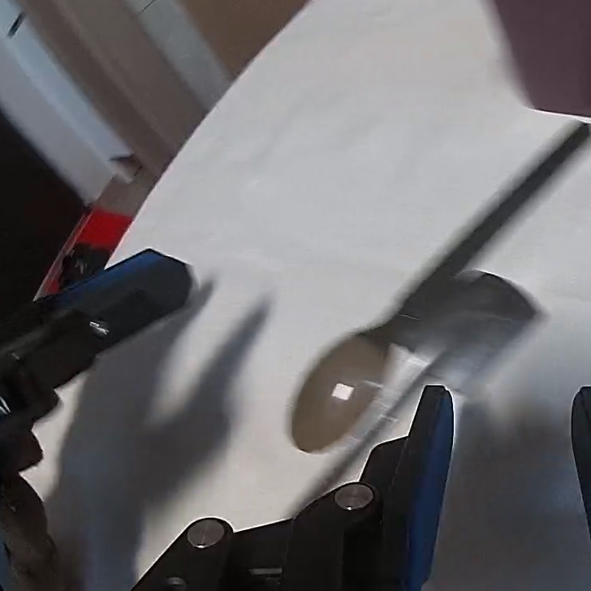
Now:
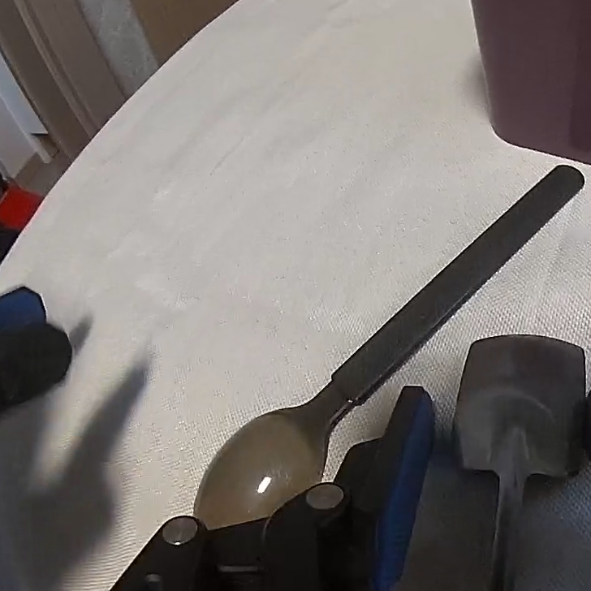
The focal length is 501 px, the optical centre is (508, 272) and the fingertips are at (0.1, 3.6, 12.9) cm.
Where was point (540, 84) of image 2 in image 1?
[550, 57]
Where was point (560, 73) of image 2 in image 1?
[563, 46]
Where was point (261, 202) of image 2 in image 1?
[336, 182]
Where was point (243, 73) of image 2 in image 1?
[307, 77]
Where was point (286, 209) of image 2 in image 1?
[357, 185]
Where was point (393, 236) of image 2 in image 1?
[446, 195]
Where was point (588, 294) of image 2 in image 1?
out of view
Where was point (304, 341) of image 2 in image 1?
[378, 282]
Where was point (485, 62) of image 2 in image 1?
[511, 49]
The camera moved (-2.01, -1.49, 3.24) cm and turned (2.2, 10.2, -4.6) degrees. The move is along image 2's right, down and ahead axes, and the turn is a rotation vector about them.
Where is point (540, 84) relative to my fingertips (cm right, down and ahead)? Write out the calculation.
Same point in image 1: (550, 57)
Lens distortion: significant, but it mostly cancels in the depth
With the camera's turn undone = (550, 57) rotated by (-2.2, -10.2, 4.6) degrees = (477, 80)
Disparity in x = 477 − 540 = -63 px
Pixels from centre = 477 − 508 = -31 px
Depth = (focal length × move right − pixels from centre × move ahead) / disparity = (501 × (-2.01) − (-31) × 3.24) / (-63) = (-1007.01 − (-100.44)) / (-63) = -906.57 / (-63) = 14.4 cm
Right of the camera ≈ 1.0 cm
Down from the camera ≈ -5.7 cm
From the fingertips = (right, down, depth) − fingertips = (1.0, -5.7, 14.4) − (0.1, 3.6, 12.9) = (0.9, -9.3, 1.5) cm
Between the fingers? no
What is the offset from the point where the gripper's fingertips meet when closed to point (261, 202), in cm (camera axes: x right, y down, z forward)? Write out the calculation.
Same point in image 1: (336, 182)
Lens distortion: significant, but it mostly cancels in the depth
With the camera's turn undone = (336, 182) rotated by (-2.2, -10.2, 4.6) degrees = (238, 177)
Disparity in y = 177 − 202 = -25 px
Pixels from centre = 177 − 272 = -95 px
Depth = (focal length × move down − pixels from centre × move ahead) / disparity = (501 × (-1.49) − (-95) × 3.24) / (-25) = (-746.49 − (-307.8)) / (-25) = -438.69 / (-25) = 17.5 cm
Right of the camera ≈ -9.5 cm
Down from the camera ≈ -2.7 cm
From the fingertips = (right, down, depth) − fingertips = (-9.5, -2.7, 17.5) − (0.1, 3.6, 12.9) = (-9.6, -6.3, 4.6) cm
Between the fingers? no
